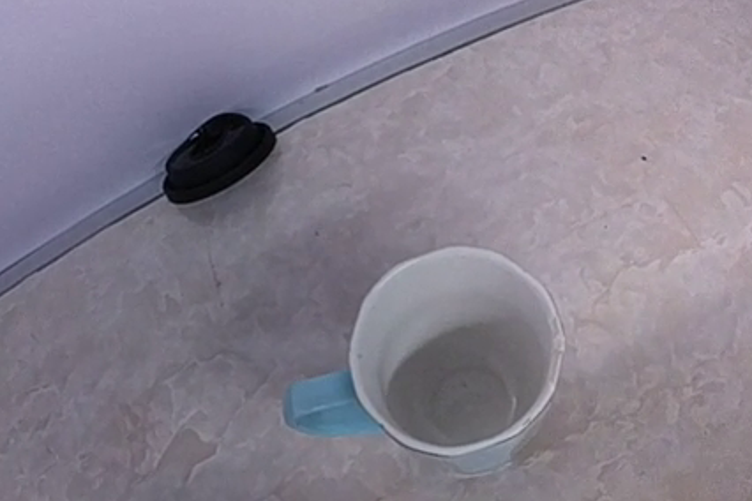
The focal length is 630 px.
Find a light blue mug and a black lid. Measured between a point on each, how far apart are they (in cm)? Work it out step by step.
Light blue mug: at (456, 348), depth ≈ 31.3 cm
Black lid: at (232, 143), depth ≈ 41.1 cm
Gap in the image plane ≈ 19.1 cm
Depth gap = 41.1 - 31.3 = 9.8 cm
Total distance = √(gap in the image plane² + depth gap²) = √(19.1² + 9.8²) = 21.5 cm
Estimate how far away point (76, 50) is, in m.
0.356
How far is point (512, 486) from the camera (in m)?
0.313
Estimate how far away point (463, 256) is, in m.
0.244
